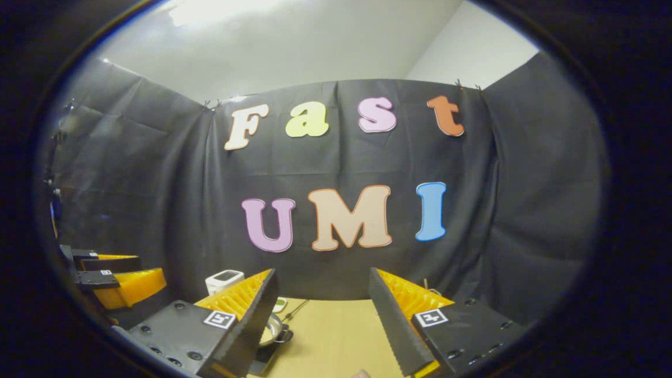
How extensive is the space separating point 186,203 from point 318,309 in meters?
0.900

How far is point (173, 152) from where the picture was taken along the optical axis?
0.703m

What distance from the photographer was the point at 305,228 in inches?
32.29

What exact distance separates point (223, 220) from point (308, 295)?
610mm

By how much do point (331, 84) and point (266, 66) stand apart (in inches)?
31.94

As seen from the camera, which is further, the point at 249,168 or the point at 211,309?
the point at 249,168

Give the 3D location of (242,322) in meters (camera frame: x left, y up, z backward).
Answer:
(0.045, -0.076, -0.061)

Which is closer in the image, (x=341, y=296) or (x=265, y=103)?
(x=341, y=296)

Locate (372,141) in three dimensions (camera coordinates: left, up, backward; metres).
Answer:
(-0.173, 0.255, -0.850)

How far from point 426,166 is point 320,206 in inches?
21.40

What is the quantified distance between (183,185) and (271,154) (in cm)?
53.2

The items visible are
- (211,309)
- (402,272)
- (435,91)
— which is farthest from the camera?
(435,91)

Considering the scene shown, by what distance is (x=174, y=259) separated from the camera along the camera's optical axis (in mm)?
635

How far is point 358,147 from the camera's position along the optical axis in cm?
85.1

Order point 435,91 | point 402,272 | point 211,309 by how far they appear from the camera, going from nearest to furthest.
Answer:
1. point 211,309
2. point 402,272
3. point 435,91

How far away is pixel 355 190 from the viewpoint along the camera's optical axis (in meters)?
0.825

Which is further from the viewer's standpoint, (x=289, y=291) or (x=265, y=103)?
(x=265, y=103)

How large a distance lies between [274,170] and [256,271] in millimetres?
591

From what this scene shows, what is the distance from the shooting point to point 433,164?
0.813 metres

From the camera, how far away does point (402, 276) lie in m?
0.772

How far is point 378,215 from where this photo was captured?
0.804 meters

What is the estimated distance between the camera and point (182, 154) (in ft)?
2.483

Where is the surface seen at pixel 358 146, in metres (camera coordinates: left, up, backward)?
(-0.105, 0.224, -0.851)
